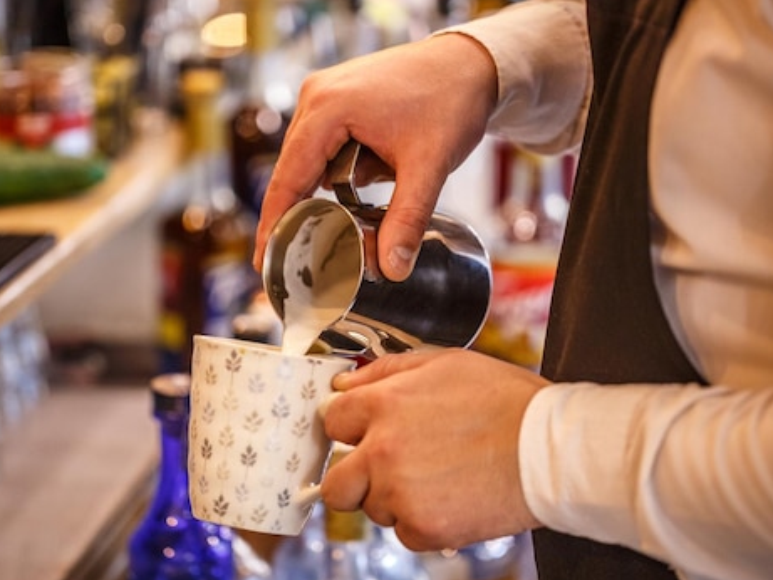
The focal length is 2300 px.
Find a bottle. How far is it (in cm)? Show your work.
Location: (203, 232)
Edges: (186, 369), (210, 67)
Size in pixels = √((210 − 186)² + (369 − 67)²) = 303 px
Real size ≈ 29.1 cm
Depth = focal length × real size ÷ size in pixels = 2300 × 29.1 ÷ 303 = 220.9 cm
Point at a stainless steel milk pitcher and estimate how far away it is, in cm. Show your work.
Location: (354, 284)
Edges: (270, 235), (487, 314)
Size in pixels = √((487 − 270)² + (314 − 235)²) = 231 px
Real size ≈ 12.1 cm
Depth = focal length × real size ÷ size in pixels = 2300 × 12.1 ÷ 231 = 120.5 cm
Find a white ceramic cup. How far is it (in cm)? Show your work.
Location: (257, 433)
Edges: (255, 530), (259, 344)
Size in pixels = √((259 − 255)² + (530 − 344)²) = 186 px
Real size ≈ 9.3 cm
Depth = focal length × real size ÷ size in pixels = 2300 × 9.3 ÷ 186 = 115.0 cm
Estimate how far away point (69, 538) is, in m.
1.707
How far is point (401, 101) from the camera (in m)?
1.251
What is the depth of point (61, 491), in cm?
182.4
